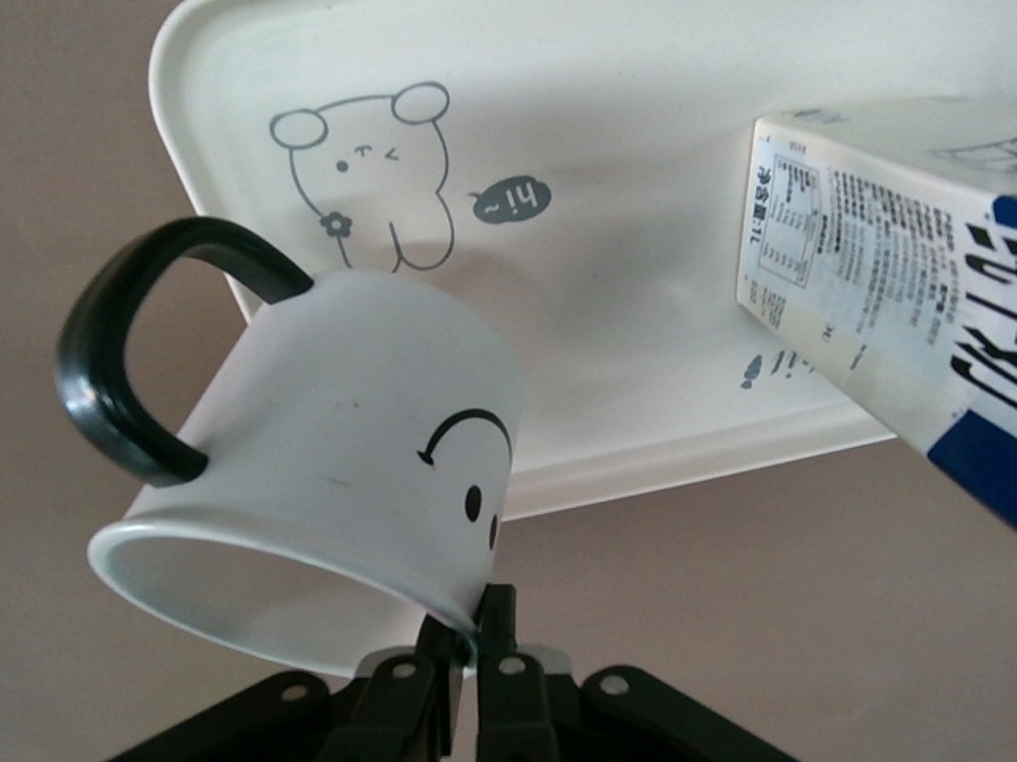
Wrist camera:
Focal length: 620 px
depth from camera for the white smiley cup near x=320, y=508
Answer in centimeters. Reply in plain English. The white smiley cup near x=320, y=508 lies at roughly 11.4 centimeters from the camera.
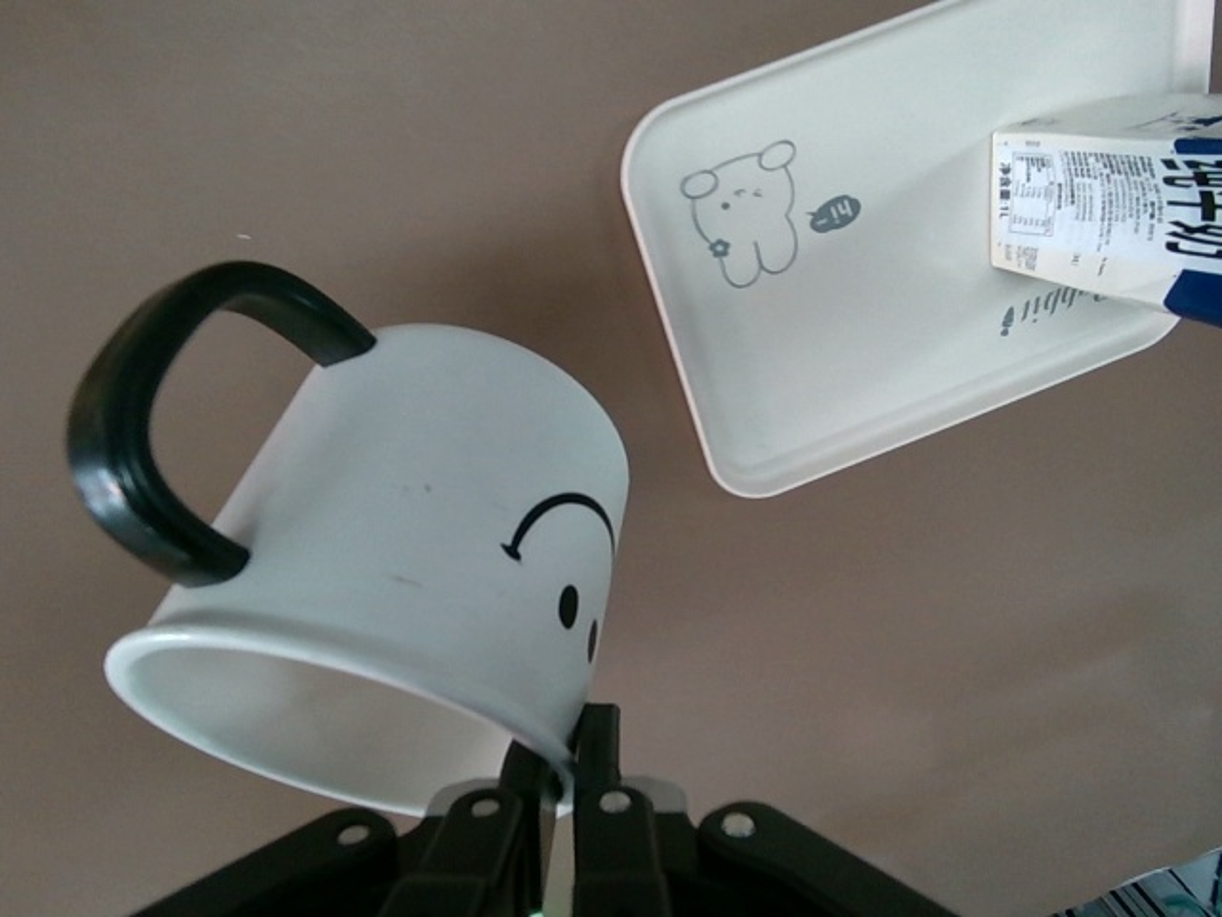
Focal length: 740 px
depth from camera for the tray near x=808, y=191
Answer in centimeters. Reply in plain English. The tray near x=808, y=191 lies at roughly 37.1 centimeters from the camera.
